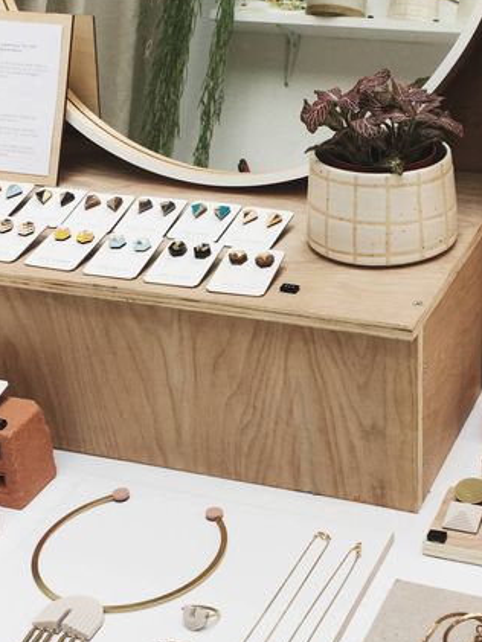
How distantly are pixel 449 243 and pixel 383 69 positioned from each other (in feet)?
0.94

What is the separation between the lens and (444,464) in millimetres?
1674

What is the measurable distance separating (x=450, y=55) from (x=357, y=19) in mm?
152

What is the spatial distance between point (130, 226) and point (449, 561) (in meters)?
0.65

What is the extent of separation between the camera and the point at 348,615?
1412mm

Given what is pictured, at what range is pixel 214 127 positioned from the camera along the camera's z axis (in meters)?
1.88

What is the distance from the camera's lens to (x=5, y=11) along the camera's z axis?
1.94m

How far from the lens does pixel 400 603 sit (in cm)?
141

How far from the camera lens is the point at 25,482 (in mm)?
1666

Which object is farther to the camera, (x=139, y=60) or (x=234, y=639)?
(x=139, y=60)

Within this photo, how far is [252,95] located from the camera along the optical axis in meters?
1.85

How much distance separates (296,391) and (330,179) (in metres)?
0.28

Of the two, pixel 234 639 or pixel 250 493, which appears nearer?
pixel 234 639

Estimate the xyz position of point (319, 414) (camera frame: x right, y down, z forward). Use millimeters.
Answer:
(102, 120, 1585)

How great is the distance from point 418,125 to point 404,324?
0.29 m

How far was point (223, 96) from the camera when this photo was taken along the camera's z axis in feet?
6.12

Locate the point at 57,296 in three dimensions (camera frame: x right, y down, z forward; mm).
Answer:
(-246, -34, 1682)

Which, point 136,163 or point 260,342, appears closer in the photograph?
point 260,342

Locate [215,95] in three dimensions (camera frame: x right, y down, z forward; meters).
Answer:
(-0.04, -0.35, 1.87)

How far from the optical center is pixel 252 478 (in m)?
1.68

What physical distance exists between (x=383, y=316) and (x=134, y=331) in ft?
1.19
